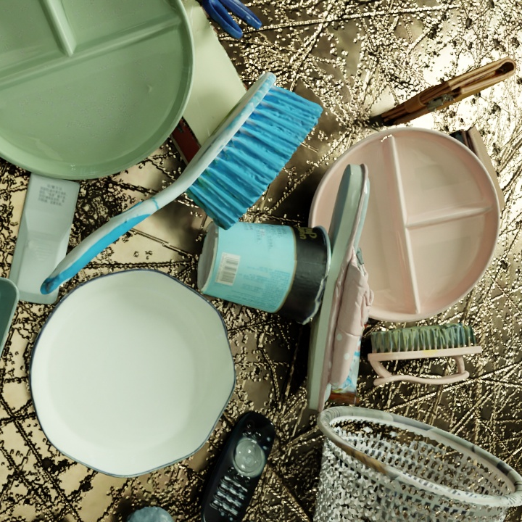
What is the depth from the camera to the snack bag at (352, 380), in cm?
78.9
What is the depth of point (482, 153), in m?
0.828
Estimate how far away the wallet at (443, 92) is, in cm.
79.8
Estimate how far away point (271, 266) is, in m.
0.654
